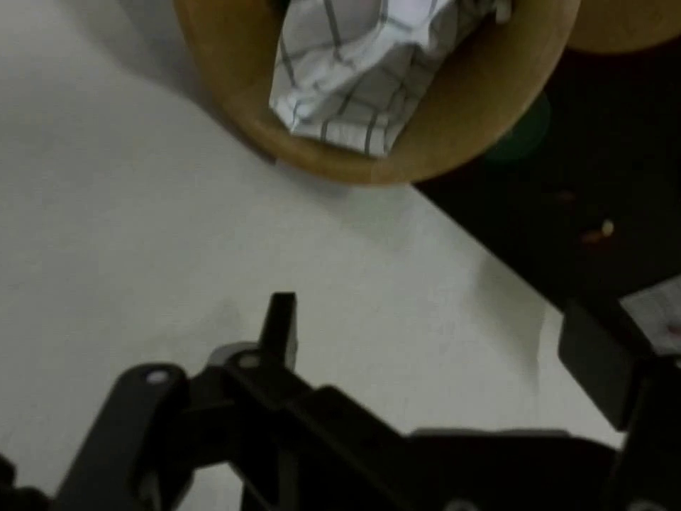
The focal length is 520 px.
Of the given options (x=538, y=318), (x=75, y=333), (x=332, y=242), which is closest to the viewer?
(x=75, y=333)

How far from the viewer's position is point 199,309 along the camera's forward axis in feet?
1.336

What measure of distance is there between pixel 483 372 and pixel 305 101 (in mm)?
297

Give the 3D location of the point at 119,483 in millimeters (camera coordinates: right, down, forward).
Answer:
(-34, 35, 80)

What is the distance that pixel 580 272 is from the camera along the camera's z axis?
556 millimetres

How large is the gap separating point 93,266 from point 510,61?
0.335 m

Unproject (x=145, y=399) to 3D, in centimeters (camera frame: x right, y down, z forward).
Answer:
(-3.8, 2.8, 9.9)

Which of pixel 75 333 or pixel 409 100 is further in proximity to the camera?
pixel 409 100

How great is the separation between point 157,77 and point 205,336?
26.1 cm

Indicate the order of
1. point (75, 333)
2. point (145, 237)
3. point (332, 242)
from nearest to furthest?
point (75, 333), point (145, 237), point (332, 242)

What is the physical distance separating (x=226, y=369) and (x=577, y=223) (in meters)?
0.501

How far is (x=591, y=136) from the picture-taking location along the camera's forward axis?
0.489 m

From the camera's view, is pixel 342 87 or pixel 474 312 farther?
pixel 474 312

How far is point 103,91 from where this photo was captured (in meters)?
0.456

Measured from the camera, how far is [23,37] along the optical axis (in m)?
0.451

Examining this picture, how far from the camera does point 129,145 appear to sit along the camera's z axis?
44.3cm

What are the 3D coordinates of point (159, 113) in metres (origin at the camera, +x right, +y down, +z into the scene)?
(-0.165, -0.130, 0.472)

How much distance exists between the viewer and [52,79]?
44.1 cm

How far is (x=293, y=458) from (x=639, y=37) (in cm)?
47.9

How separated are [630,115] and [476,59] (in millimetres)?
165

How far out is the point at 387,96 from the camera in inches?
17.69

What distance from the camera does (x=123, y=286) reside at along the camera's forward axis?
0.390 meters

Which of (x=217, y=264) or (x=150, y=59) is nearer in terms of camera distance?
(x=217, y=264)
